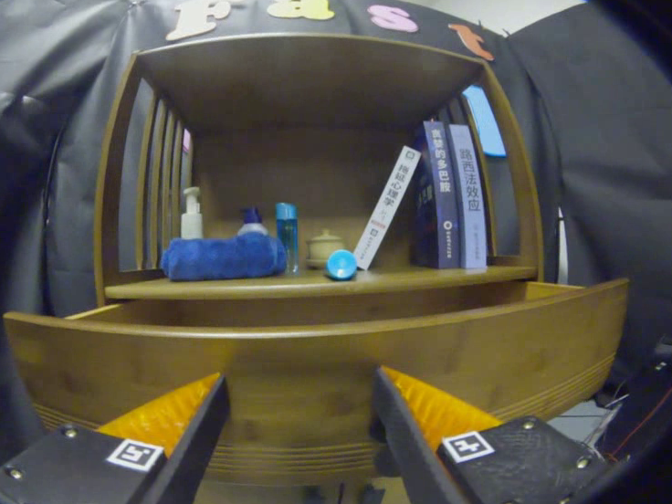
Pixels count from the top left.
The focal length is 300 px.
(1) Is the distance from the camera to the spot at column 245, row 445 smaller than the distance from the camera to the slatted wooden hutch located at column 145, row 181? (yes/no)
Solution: Yes
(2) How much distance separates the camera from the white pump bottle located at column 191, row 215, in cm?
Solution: 51
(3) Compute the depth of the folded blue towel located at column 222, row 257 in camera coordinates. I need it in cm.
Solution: 37
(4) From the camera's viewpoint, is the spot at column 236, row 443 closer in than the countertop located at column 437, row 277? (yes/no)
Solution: Yes
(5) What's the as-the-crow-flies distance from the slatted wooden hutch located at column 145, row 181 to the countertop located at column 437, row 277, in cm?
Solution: 42
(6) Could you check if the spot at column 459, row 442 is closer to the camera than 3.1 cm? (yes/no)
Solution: No
